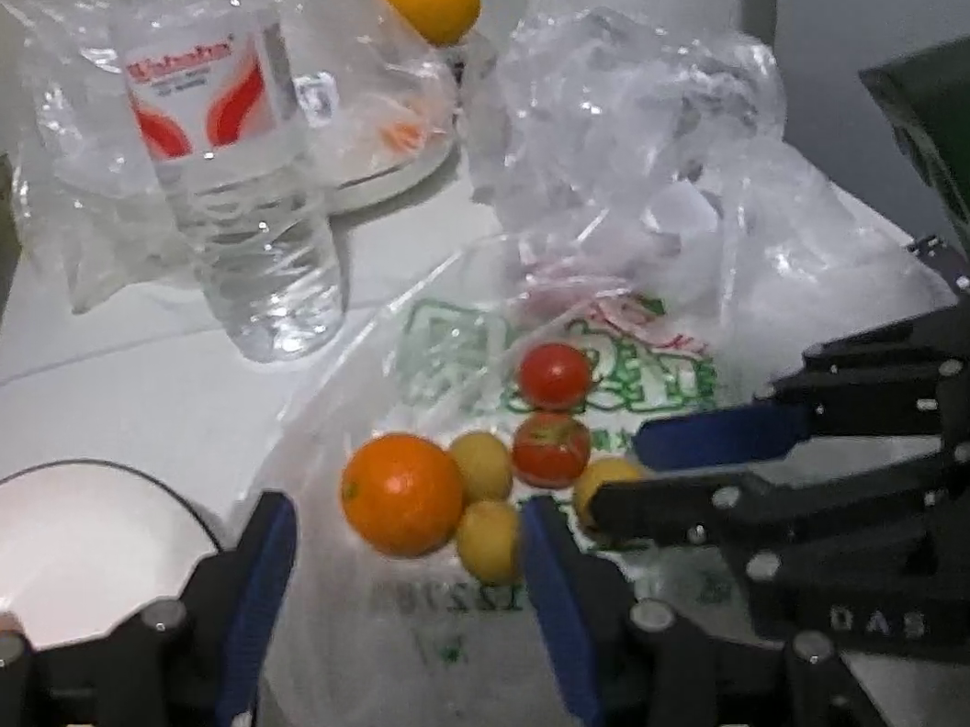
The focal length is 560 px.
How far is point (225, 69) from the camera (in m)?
0.170
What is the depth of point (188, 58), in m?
0.164
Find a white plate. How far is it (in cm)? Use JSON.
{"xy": [398, 180], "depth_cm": 32.7}
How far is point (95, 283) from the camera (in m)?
0.326
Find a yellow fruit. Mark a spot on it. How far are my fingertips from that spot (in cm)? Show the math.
Where the fingertips would meet: at (400, 514), depth ≈ 13.1 cm
Yellow fruit: at (487, 540), depth ≈ 16.3 cm
Ahead = object depth - fingertip depth = 16.3 - 13.1 = 3.2 cm
Right of the fingertips ≈ 2.6 cm
Down from the fingertips ≈ 1.7 cm
Total distance = sqrt(ahead^2 + right^2 + down^2) = sqrt(3.2^2 + 2.6^2 + 1.7^2) = 4.5 cm
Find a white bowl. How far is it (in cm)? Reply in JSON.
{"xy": [58, 538], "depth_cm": 18.7}
